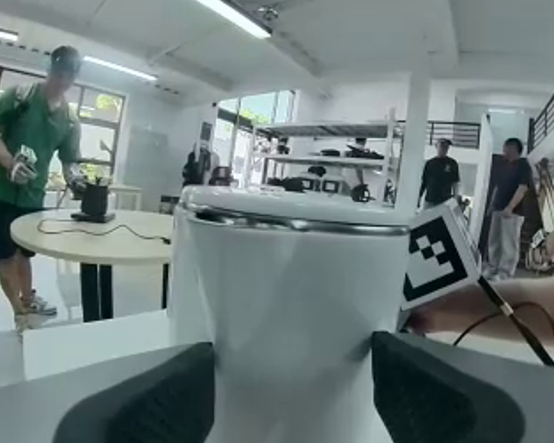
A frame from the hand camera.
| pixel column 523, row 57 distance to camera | 181.3 centimeters |
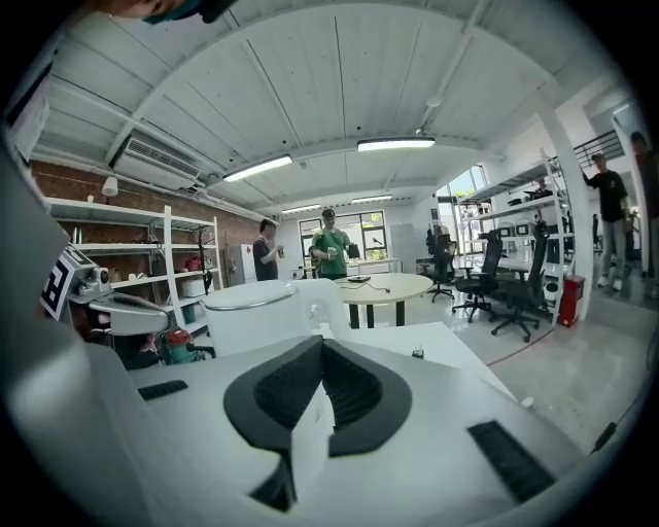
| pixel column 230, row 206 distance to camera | 316.6 centimeters |
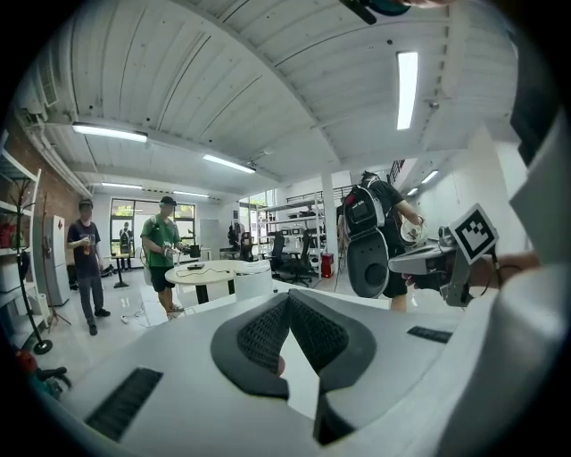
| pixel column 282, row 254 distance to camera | 319.4 centimeters |
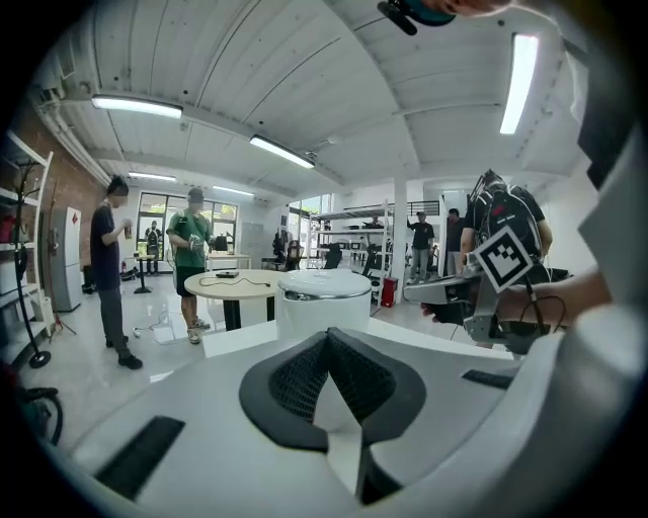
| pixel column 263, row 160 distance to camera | 257.9 centimeters |
